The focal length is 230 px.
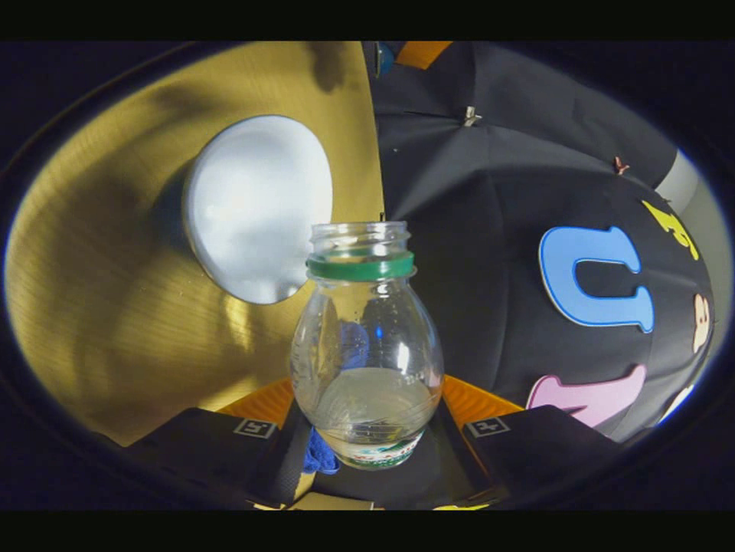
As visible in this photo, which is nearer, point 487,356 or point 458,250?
point 487,356

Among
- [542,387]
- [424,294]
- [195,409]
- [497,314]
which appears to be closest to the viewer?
[195,409]

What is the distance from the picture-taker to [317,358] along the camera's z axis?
0.272ft

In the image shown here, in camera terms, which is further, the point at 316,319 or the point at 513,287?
the point at 513,287

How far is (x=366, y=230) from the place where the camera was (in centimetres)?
7.7

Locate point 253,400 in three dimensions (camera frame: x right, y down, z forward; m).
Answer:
(-0.058, 0.070, 0.089)

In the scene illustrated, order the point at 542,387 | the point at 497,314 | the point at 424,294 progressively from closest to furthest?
the point at 542,387 → the point at 497,314 → the point at 424,294

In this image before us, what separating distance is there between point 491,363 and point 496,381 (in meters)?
0.040

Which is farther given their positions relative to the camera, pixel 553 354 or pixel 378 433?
pixel 553 354

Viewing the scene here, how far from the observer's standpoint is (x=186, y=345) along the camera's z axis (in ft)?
0.264

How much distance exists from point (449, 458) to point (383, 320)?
0.072 m

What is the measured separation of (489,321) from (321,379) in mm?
391

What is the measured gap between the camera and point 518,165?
1.383 ft

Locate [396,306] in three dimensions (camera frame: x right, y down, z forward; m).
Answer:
(0.011, 0.012, 0.084)

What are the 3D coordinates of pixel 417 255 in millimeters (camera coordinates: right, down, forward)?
(120, -56, 548)

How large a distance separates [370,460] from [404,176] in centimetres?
67.0

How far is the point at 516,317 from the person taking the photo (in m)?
0.361

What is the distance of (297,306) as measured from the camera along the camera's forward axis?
0.198 m

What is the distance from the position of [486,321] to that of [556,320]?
157 millimetres

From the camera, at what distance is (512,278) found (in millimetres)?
406

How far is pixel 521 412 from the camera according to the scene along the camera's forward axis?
64mm

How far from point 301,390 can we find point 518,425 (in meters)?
0.096

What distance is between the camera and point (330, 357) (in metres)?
0.081
